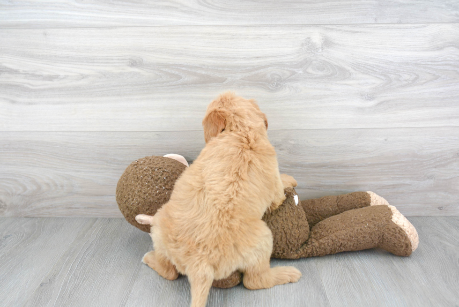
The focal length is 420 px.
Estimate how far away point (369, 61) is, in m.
0.987
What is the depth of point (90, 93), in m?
1.023
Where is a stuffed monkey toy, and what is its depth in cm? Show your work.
Position in the image: (282, 222)
Edges: (116, 189), (418, 241)
Apparent size = √((418 − 116)² + (241 − 189)²) = 306 px
Actual size ≈ 66.0 cm
Distance = focal length × actual size ÷ apparent size = 420 × 66.0 ÷ 306 = 90.6 cm
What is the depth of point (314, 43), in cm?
98.0
